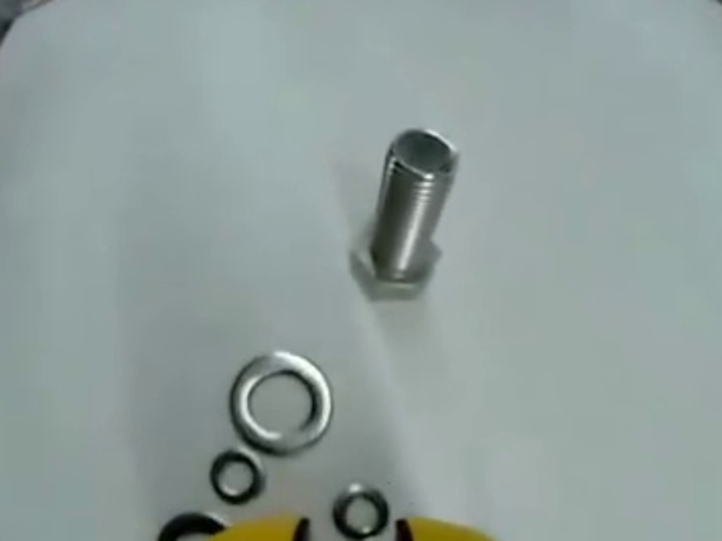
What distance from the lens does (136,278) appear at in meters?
0.16

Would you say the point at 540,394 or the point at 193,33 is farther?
the point at 193,33

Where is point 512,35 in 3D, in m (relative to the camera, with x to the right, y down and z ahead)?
(0.104, -0.165, 0.254)

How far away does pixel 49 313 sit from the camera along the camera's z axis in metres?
0.15

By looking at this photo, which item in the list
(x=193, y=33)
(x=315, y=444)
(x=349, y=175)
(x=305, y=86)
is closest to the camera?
(x=315, y=444)

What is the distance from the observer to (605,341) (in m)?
0.16

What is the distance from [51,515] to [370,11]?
323 millimetres

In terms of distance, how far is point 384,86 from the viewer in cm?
21.3

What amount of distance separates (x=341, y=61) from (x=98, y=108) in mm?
140

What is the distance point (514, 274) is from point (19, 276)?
8.61 inches

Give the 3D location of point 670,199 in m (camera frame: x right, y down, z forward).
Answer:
(0.177, -0.048, 0.200)

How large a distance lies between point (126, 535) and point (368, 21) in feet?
0.97

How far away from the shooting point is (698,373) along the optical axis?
15.5 centimetres

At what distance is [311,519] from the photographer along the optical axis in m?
0.12

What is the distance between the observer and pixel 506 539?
12.2 cm

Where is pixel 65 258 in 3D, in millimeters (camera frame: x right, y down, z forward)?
(-129, -10, 159)

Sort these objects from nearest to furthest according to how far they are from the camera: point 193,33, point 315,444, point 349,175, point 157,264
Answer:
point 315,444, point 157,264, point 349,175, point 193,33

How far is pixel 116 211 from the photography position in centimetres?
17.0

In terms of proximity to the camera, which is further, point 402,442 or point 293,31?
point 293,31

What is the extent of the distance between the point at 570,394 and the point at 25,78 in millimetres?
387

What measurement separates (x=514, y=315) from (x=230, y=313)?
0.11m

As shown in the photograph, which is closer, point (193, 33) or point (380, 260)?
point (380, 260)

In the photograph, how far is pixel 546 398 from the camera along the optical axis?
145mm
